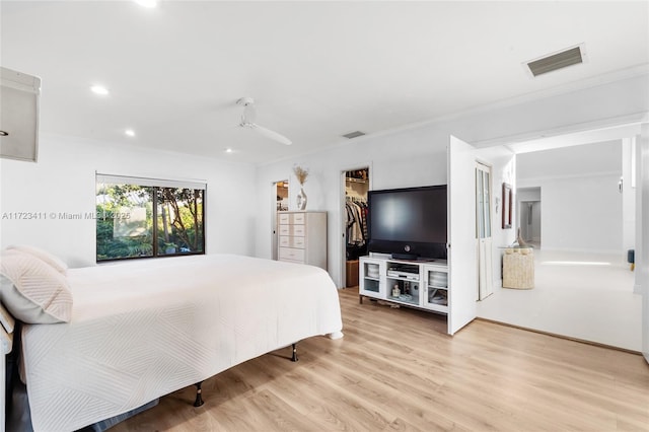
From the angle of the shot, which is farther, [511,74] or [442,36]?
[511,74]

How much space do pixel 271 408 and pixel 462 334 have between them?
2050 millimetres

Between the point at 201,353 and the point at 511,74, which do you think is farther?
the point at 511,74

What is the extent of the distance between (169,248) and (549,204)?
10916 millimetres

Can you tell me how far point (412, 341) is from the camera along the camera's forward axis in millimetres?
2748

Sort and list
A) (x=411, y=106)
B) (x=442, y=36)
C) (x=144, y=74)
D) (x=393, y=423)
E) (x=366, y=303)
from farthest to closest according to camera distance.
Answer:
1. (x=366, y=303)
2. (x=411, y=106)
3. (x=144, y=74)
4. (x=442, y=36)
5. (x=393, y=423)

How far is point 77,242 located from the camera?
4.15m

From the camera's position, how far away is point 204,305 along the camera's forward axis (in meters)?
1.86

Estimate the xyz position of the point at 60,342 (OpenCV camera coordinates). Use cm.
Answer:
(-123, 59, 136)

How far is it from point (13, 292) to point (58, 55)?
5.96 ft

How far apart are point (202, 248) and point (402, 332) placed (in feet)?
13.4

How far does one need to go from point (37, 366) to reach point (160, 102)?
2.54 metres

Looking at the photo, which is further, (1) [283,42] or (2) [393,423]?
(1) [283,42]

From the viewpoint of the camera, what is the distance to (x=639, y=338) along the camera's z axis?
2.63m

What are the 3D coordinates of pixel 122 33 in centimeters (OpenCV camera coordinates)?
(-131, -118, 189)

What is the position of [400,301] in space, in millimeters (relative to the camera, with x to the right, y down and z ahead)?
(931, 1056, 3600)

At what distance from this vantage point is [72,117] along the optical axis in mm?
3379

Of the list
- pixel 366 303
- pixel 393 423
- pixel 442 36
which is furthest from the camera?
pixel 366 303

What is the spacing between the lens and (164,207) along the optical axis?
16.9 feet

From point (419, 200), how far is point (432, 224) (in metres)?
0.34

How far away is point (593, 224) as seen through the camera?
8656 millimetres

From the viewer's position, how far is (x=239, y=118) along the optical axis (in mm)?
3510

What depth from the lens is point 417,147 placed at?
152 inches
